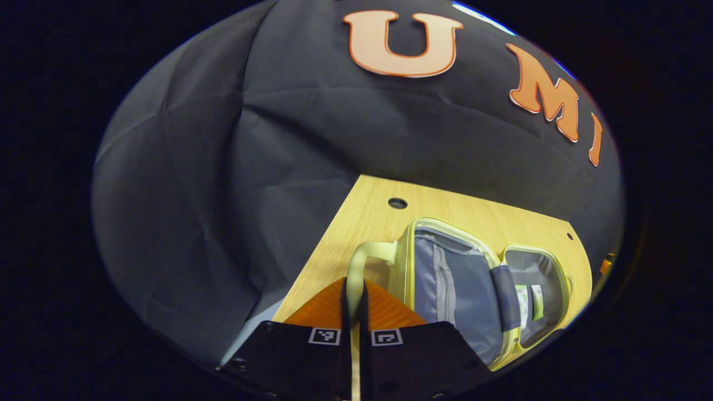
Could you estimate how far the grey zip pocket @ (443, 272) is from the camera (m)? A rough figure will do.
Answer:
0.22 m, roughly.
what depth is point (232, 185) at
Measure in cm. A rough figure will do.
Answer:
45 cm or so.
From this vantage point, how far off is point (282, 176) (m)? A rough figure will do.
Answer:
It's about 0.54 m away.
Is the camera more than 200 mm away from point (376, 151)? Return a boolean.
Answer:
true
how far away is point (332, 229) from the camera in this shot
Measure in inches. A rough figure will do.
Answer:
Maybe 15 in.
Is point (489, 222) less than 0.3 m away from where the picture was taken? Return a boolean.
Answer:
false
